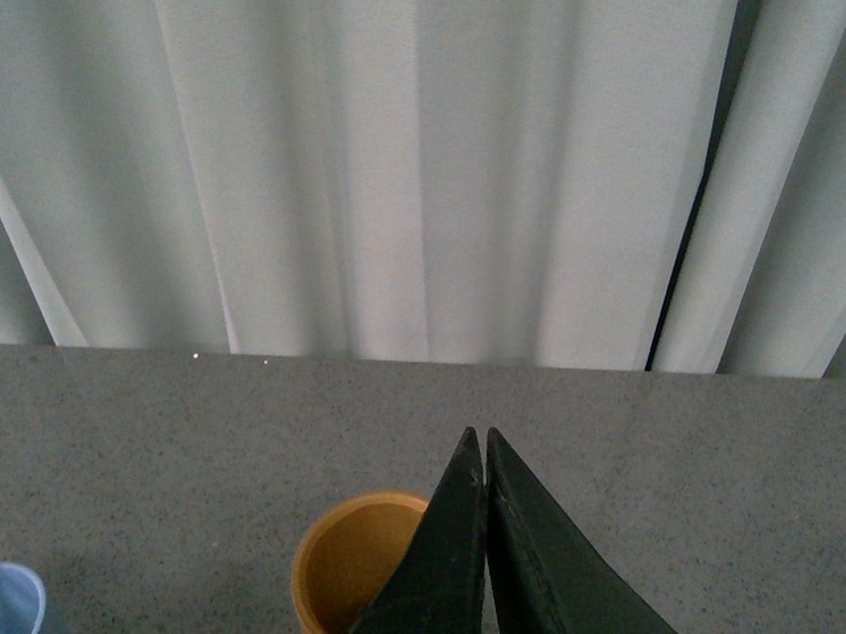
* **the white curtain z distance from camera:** 450 mm
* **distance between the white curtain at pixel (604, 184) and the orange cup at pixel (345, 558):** 360 mm
